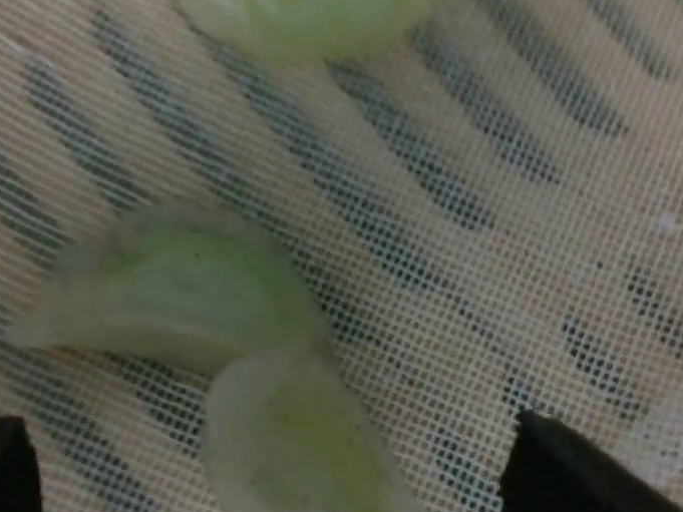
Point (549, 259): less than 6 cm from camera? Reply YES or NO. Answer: NO
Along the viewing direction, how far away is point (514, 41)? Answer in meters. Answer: 0.158 m
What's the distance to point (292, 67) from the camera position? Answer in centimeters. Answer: 15.0 cm
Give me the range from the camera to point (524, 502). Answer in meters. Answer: 0.114 m
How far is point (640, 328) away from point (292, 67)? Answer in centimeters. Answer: 7.1 cm
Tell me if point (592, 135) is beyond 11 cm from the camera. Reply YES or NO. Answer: YES
